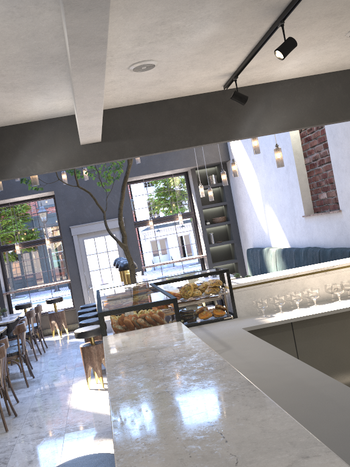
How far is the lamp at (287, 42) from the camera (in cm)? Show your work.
Edge pixels: (283, 23), (276, 57)
Real size ~ 22.9 cm
Apparent size = sqrt((283 - 276)**2 + (57 - 23)**2) = 35 px
Focal length ~ 540 px
Distance from the camera = focal length * real size / apparent size = 540 * 22.9 / 35 = 353.3 cm
